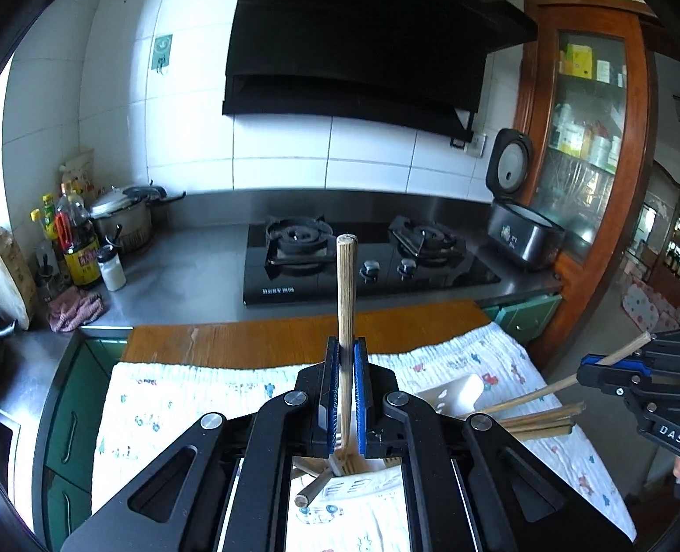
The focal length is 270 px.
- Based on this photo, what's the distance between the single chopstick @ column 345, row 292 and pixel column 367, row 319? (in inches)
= 17.5
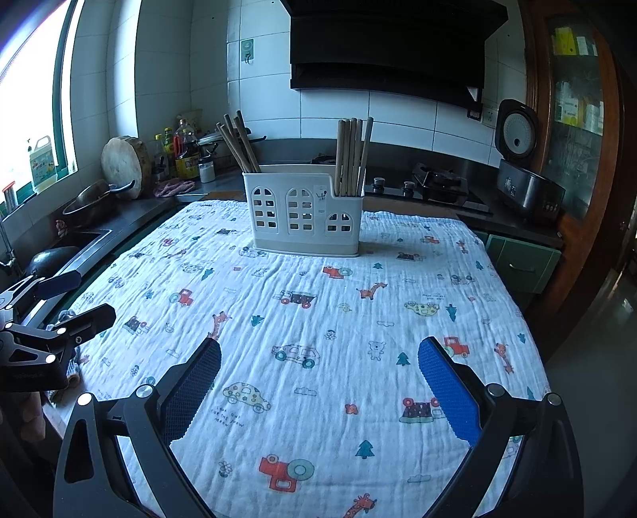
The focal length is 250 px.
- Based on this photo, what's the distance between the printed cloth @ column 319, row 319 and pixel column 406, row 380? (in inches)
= 5.1
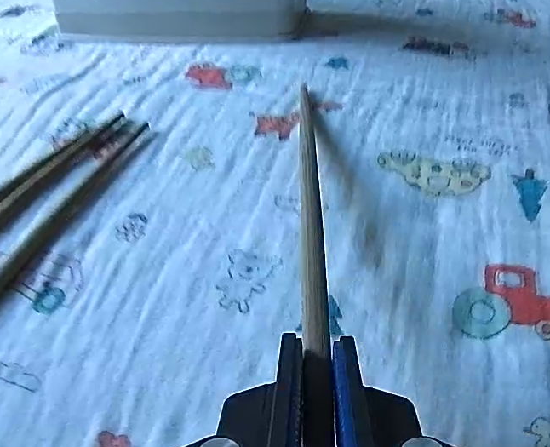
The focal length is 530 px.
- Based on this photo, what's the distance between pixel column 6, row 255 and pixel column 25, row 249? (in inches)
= 0.5
